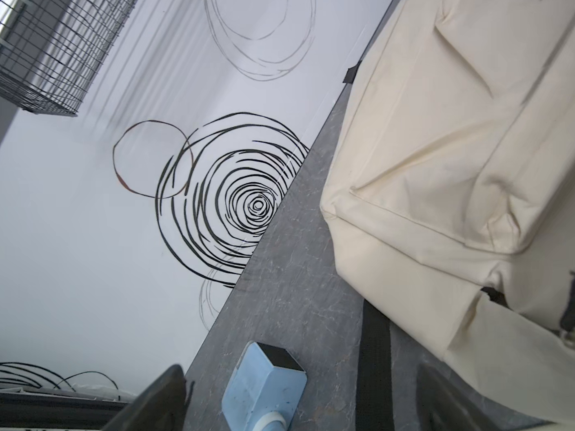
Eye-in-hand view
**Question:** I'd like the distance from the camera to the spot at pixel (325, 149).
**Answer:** 18.3 in

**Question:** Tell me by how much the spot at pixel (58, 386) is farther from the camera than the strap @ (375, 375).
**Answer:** 11.2 in

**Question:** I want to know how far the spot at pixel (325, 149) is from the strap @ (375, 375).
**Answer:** 13.4 in

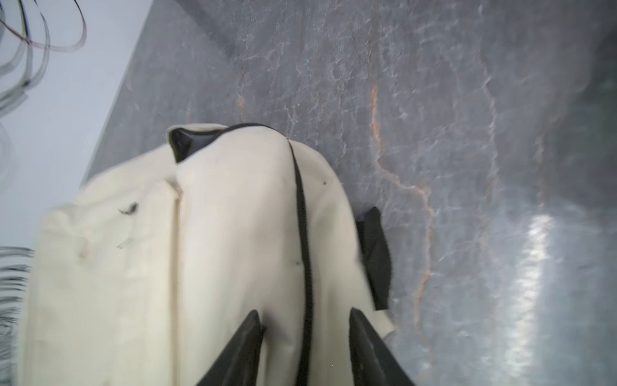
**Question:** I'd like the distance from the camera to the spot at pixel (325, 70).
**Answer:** 9.2 in

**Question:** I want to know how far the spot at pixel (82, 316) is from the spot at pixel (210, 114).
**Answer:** 10.6 in

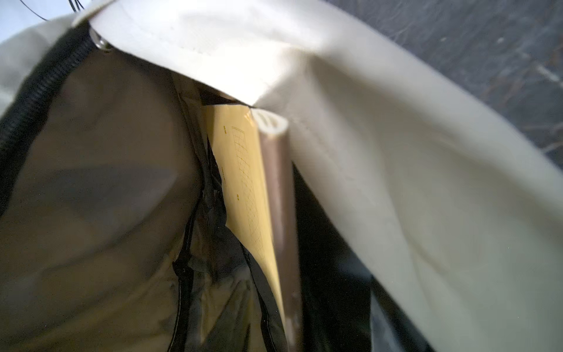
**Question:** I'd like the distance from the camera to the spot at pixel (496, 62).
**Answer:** 2.9 in

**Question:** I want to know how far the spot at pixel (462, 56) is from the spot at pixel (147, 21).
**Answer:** 5.0 in

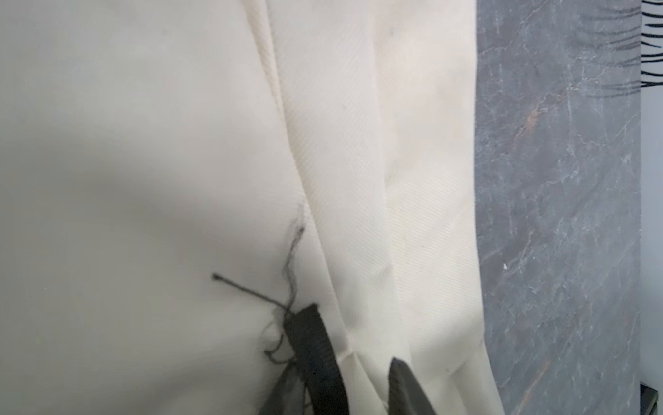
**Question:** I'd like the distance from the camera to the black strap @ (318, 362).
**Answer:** 4.0 in

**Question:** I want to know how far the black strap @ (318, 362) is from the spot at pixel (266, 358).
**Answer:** 0.6 in

